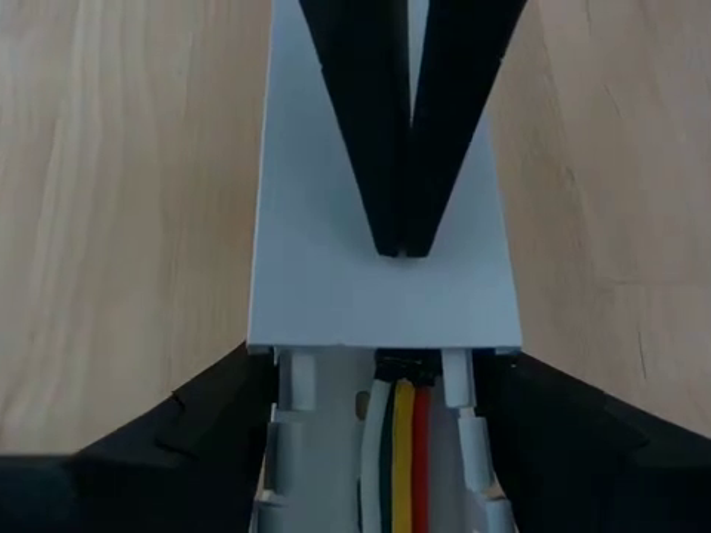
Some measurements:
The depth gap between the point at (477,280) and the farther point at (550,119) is 2.6 inches.
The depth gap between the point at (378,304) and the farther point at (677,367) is 1.7 inches.
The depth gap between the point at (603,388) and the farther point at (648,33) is 1.8 inches.
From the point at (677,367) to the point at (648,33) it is 4.9 inches.
